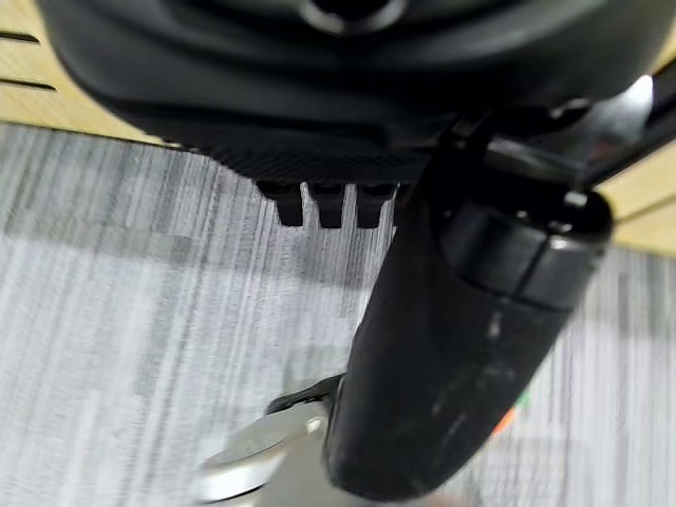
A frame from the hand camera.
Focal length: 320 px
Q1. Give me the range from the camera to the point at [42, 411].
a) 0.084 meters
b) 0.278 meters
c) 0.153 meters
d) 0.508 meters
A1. d

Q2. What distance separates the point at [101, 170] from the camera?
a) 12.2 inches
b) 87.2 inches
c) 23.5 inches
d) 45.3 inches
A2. c

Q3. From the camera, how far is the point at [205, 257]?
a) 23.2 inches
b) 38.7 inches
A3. a

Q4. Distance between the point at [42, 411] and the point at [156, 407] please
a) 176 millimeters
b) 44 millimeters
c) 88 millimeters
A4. a

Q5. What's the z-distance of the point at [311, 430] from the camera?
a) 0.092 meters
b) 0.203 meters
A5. b

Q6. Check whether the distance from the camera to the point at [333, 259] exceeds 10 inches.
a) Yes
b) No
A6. a

